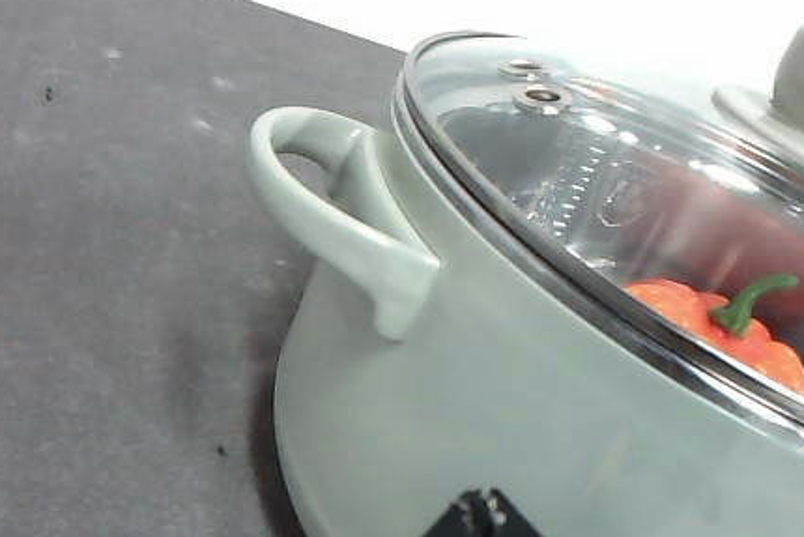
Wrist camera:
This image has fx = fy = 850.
Prompt: Along the line the hand is pointing, how far ahead of the fingertips does the steamer at 487,440 lie? Answer in centimetres. Round it.
Response: 6 cm

Prompt: Give a pixel on the pumpkin, and its distance along the optical axis in centimetres.
Response: 720,319, 28 cm

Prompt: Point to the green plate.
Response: Not in the image

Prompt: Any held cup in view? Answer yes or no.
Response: No

